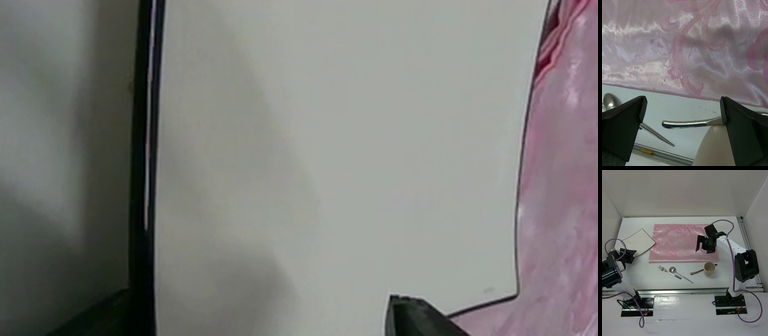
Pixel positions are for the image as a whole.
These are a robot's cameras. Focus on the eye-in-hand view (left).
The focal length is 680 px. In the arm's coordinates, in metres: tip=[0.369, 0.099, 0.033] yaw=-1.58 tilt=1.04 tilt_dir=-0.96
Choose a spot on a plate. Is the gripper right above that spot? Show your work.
Plate: pixel (345, 106)
Spot straight below the gripper: (189, 283)
Error right in the picture ~ 0.066 m
Error up in the picture ~ 0.034 m
Picture right, in the arm's axes = (cos(yaw), sin(yaw)) = (cos(-1.58), sin(-1.58)) = (-0.009, -1.000)
Picture up, in the arm's axes = (-sin(yaw), cos(yaw)) = (1.000, -0.009)
Move = error right * picture right + error up * picture up = 0.066 * (-0.009, -1.000) + 0.034 * (1.000, -0.009) = (0.033, -0.066) m
Goal = tip + move = (0.369, 0.099) + (0.033, -0.066) = (0.402, 0.033) m
Length of the move = sqrt(0.033**2 + (-0.066)**2) = 0.074 m
Lined up (within 0.02 m)? 0.074 >= 0.02, so no
